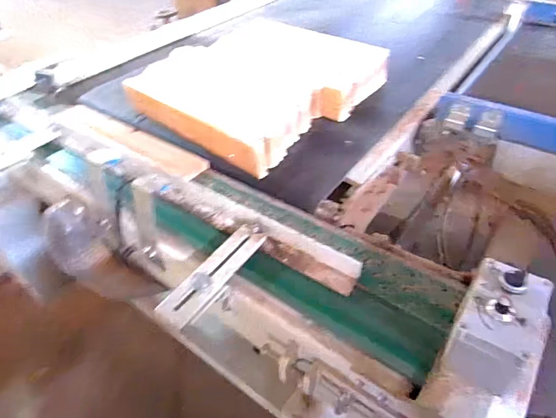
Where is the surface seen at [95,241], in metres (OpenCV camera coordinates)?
(-0.391, 0.069, 0.827)

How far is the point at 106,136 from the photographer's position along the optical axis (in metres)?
0.901

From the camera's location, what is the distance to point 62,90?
3.718 feet

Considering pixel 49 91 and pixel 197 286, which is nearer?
pixel 197 286

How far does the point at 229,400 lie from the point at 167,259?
0.776 m

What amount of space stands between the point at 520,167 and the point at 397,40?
742mm

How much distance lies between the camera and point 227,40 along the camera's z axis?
1118 mm

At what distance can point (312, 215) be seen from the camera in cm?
71.1

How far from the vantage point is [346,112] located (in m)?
0.925

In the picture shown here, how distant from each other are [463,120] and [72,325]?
1.493 m

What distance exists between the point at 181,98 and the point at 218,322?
65.7cm

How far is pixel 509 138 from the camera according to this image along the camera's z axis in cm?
84.7

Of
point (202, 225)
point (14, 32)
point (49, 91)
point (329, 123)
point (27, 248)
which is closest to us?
point (202, 225)

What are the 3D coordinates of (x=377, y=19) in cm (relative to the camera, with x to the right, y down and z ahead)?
(37.5, -70.8, 144.6)

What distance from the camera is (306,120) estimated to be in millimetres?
896

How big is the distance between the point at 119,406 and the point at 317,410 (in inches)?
39.25

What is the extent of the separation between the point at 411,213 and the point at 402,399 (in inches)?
54.48

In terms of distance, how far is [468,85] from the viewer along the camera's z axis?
1.043 m

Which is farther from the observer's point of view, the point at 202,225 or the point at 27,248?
the point at 27,248

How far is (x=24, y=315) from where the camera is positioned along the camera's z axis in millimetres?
1442

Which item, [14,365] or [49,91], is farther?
[14,365]

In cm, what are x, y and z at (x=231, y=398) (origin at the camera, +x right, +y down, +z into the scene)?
(-15.3, 62.0, 126.2)

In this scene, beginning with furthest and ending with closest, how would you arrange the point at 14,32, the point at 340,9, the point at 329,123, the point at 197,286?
the point at 14,32 → the point at 340,9 → the point at 329,123 → the point at 197,286
